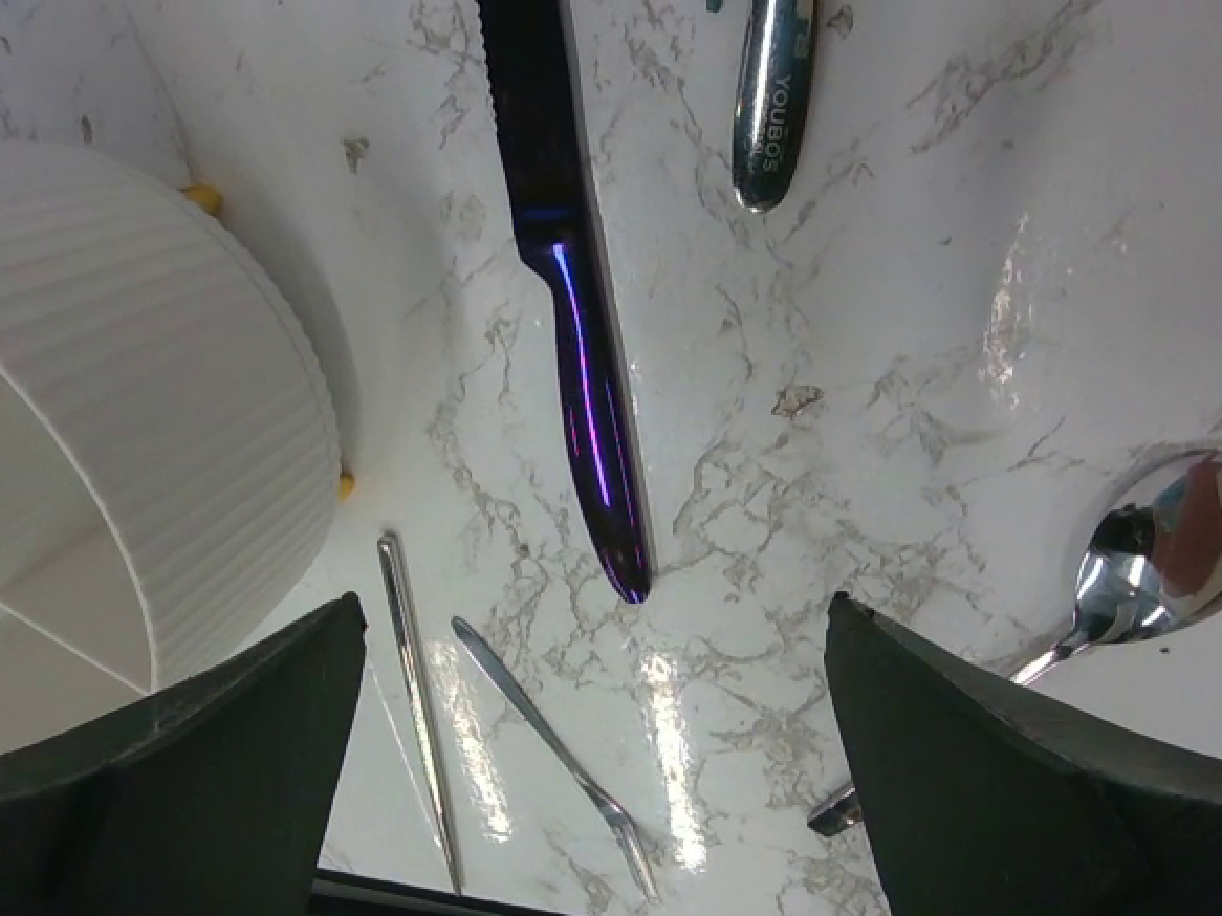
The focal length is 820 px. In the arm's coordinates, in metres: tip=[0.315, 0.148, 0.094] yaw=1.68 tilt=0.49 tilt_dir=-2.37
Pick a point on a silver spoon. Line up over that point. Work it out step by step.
Silver spoon: at (1185, 539)
Going straight down, the gripper lands at: (688, 444)
Error right in the image ≈ 0.119 m
Error up in the image ≈ -0.008 m
Image right, in the arm's axes = (cos(yaw), sin(yaw)) = (cos(1.68), sin(1.68)) = (-0.109, 0.994)
Image up, in the arm's axes = (-sin(yaw), cos(yaw)) = (-0.994, -0.109)
Move = error right × image right + error up × image up = 0.119 × (-0.109, 0.994) + (-0.008) × (-0.994, -0.109) = (-0.005, 0.119) m
New position = tip + move = (0.315, 0.148) + (-0.005, 0.119) = (0.310, 0.267) m
Distance to move = √((-0.005)² + 0.119²) = 0.119 m
Lined up before the move (within 0.02 m)? 0.119 ≥ 0.02, so no
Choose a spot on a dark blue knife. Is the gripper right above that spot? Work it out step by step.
Dark blue knife: at (529, 47)
Going straight down, the gripper lands at: (688, 444)
Error right in the image ≈ -0.039 m
Error up in the image ≈ 0.094 m
Image right, in the arm's axes = (cos(yaw), sin(yaw)) = (cos(1.68), sin(1.68)) = (-0.109, 0.994)
Image up, in the arm's axes = (-sin(yaw), cos(yaw)) = (-0.994, -0.109)
Move = error right × image right + error up × image up = -0.039 × (-0.109, 0.994) + 0.094 × (-0.994, -0.109) = (-0.089, -0.049) m
New position = tip + move = (0.315, 0.148) + (-0.089, -0.049) = (0.226, 0.099) m
Distance to move = √((-0.089)² + (-0.049)²) = 0.102 m
Lined up (within 0.02 m)? 0.102 ≥ 0.02, so no
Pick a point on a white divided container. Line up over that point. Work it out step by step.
White divided container: at (137, 449)
Going straight down, the gripper lands at: (688, 444)
Error right in the image ≈ -0.095 m
Error up in the image ≈ 0.023 m
Image right, in the arm's axes = (cos(yaw), sin(yaw)) = (cos(1.68), sin(1.68)) = (-0.109, 0.994)
Image up, in the arm's axes = (-sin(yaw), cos(yaw)) = (-0.994, -0.109)
Move = error right × image right + error up × image up = -0.095 × (-0.109, 0.994) + 0.023 × (-0.994, -0.109) = (-0.013, -0.097) m
New position = tip + move = (0.315, 0.148) + (-0.013, -0.097) = (0.302, 0.051) m
Distance to move = √((-0.013)² + (-0.097)²) = 0.098 m
Lined up before the move (within 0.02 m)? 0.098 ≥ 0.02, so no
